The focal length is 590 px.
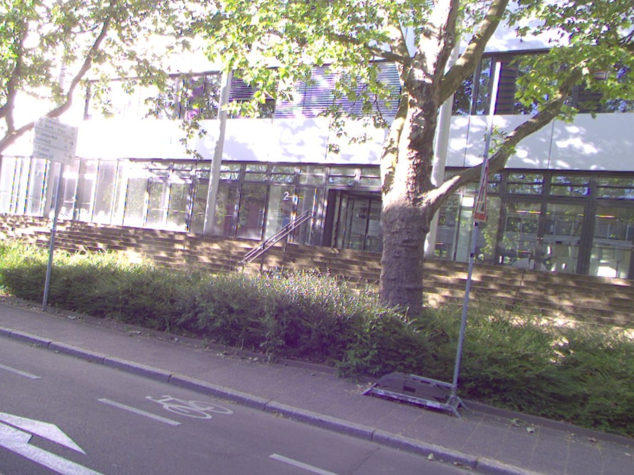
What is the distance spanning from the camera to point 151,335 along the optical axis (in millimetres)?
9704

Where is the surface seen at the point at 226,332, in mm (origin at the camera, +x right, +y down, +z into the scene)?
(-1463, 1480, 9407)

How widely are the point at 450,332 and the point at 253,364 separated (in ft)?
9.45

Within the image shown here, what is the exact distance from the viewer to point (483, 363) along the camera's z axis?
26.5 feet

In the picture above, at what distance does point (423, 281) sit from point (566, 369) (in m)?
2.13

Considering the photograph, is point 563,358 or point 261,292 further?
point 261,292

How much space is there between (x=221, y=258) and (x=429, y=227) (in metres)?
10.1

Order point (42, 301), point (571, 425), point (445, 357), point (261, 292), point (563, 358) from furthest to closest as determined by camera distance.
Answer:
point (42, 301)
point (261, 292)
point (563, 358)
point (445, 357)
point (571, 425)

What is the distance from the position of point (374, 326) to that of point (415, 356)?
0.66 metres

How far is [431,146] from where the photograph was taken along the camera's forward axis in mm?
9144

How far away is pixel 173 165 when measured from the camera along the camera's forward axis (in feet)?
85.5

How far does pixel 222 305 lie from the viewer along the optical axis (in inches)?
369

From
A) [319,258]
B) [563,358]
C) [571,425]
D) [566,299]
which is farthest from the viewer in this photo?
[319,258]

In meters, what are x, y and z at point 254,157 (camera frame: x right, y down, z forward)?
(-2.57, -3.14, 24.11)

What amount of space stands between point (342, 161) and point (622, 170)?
8.73 meters

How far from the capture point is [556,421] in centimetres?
748

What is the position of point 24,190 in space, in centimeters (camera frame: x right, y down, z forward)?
(-1624, -258, 3075)

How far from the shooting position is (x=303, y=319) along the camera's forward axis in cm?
883

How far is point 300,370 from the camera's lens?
856 cm

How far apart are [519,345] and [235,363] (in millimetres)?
3882

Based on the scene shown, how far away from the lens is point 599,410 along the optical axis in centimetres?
736

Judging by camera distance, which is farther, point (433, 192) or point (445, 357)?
point (433, 192)

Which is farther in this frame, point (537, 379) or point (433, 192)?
point (433, 192)
